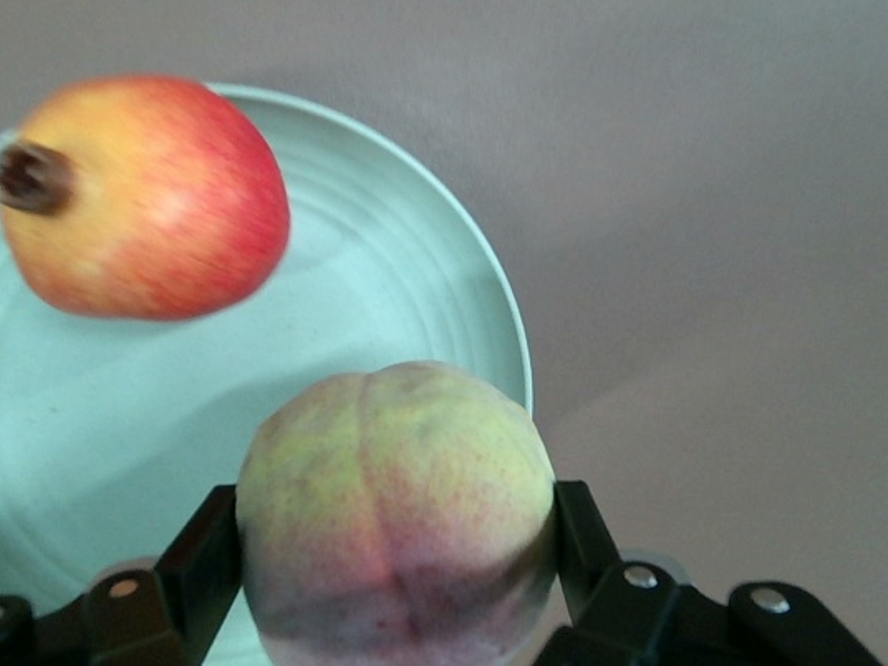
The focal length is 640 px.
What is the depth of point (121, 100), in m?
0.161
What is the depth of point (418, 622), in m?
0.118
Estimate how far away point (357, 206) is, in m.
0.237
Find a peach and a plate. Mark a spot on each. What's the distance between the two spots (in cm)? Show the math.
Peach: pixel (396, 484), depth ≈ 12.4 cm
Plate: pixel (72, 438), depth ≈ 22.2 cm
Offset in the image plane ≈ 12.2 cm
Depth offset = 22.2 − 12.4 = 9.8 cm
Straight-line distance = √(offset in the image plane² + depth offset²) = √(12.2² + 9.8²) = 15.6 cm
